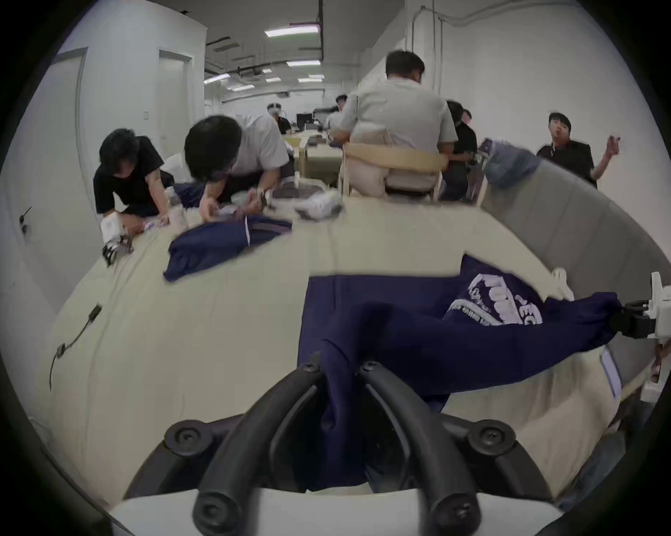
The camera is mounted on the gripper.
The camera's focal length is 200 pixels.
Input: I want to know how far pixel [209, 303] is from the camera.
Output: It's roughly 15.2 in from the lens.
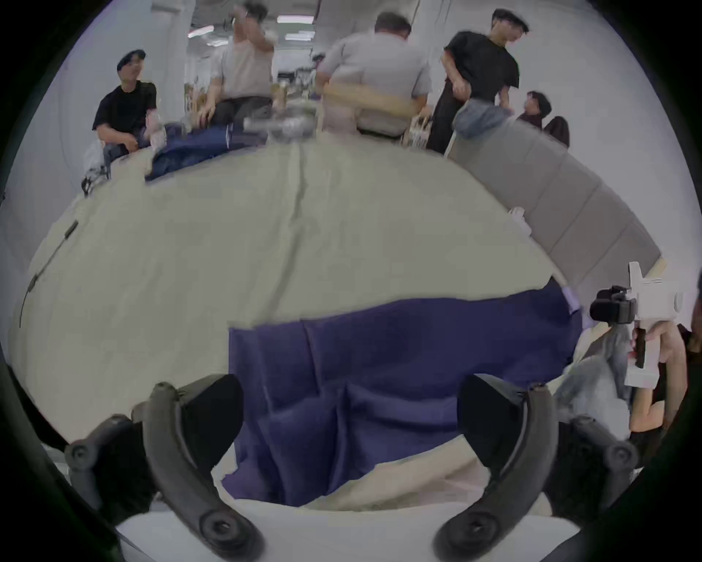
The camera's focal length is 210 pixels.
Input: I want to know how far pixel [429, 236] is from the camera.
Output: It's roughly 15.6 in from the lens.
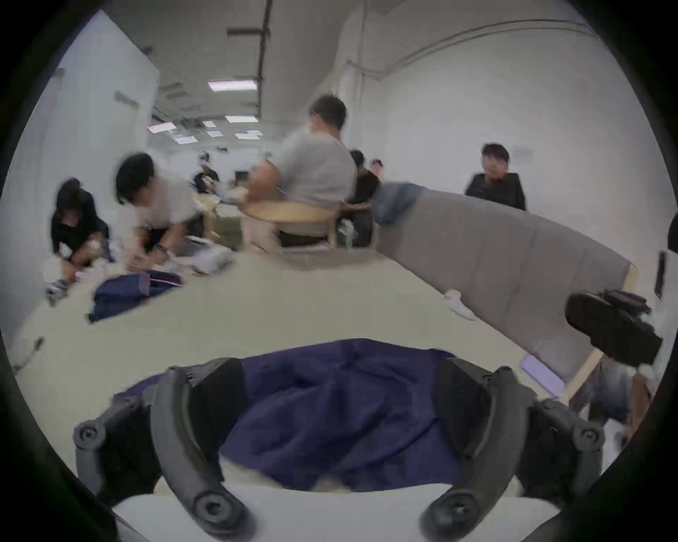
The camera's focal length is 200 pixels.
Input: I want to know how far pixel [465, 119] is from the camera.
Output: It's roughly 59.2 in from the lens.
